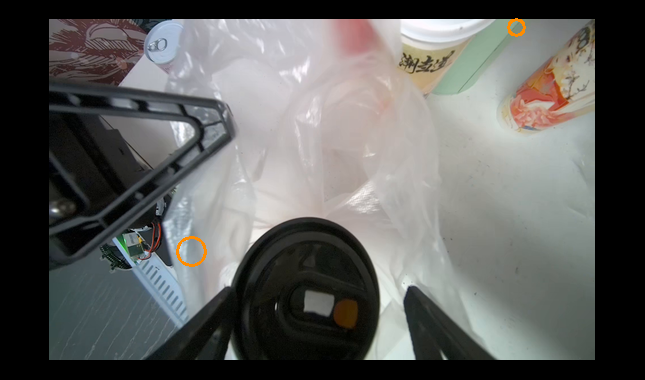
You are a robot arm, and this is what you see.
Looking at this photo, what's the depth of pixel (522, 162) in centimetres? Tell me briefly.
The depth of pixel (522, 162) is 26.5 cm.
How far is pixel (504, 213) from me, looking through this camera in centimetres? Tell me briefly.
Pixel (504, 213) has a depth from the camera of 25.7 cm.
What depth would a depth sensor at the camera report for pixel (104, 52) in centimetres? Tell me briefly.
The distance between the lens and pixel (104, 52) is 40.2 cm.
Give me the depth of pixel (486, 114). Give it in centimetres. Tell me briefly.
The distance from the camera to pixel (486, 114) is 28.1 cm.
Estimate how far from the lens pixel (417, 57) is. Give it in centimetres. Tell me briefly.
The image puts pixel (417, 57) at a depth of 15.7 cm.
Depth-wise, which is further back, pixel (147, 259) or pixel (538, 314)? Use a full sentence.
Of the two, pixel (147, 259) and pixel (538, 314), the farther is pixel (147, 259).
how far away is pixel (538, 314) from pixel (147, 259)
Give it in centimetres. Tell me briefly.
The Euclidean distance from pixel (147, 259) to pixel (538, 314) measures 56.1 cm.
